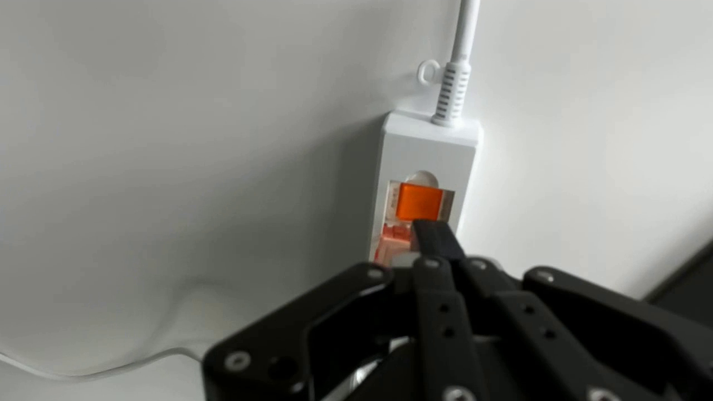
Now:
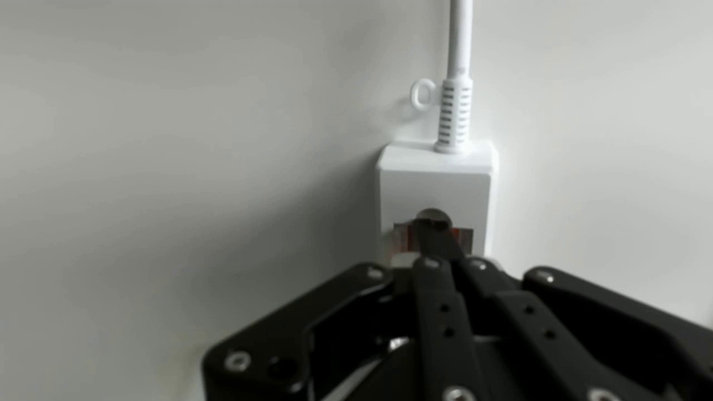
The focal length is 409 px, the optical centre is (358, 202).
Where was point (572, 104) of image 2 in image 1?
[549, 97]
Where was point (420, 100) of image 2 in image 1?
[425, 77]
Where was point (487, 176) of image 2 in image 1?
[473, 148]
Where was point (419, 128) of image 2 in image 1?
[419, 102]
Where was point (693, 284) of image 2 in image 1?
[623, 258]
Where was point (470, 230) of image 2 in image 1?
[452, 192]
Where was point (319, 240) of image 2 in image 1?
[317, 191]
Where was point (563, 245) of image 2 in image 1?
[525, 216]
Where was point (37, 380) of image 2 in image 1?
[26, 297]
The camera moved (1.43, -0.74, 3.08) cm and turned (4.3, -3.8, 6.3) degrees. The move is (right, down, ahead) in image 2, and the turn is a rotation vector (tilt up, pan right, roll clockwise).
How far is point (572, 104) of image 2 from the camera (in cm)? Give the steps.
Match in image 1: (549, 97)
Lens distortion: small
Corrected for the turn = (549, 97) rotated by (-4.3, 3.8, -6.3) degrees = (568, 104)
Parallax in x = 568 - 572 = -4 px, too small to triangulate
Depth ≈ 17.7 cm
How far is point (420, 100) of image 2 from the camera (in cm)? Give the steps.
Match in image 1: (425, 77)
Lens distortion: small
Corrected for the turn = (425, 77) rotated by (-4.3, 3.8, -6.3) degrees = (439, 101)
Parallax in x = 439 - 420 = 19 px
Pixels from centre = 439 - 358 = 81 px
Depth = (focal length · move right - pixels from centre · move ahead) / parallax = (409 · 1.43 - 81 · 3.08) / 19 = (584.87 - 249.48) / 19 = 335.39 / 19 = 17.7 cm
